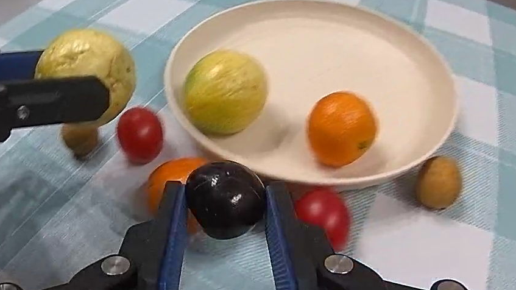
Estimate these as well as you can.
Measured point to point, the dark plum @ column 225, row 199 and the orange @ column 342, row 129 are 94 millimeters apart.
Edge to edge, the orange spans 39 millimeters.
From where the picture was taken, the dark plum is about 113 millimeters away.
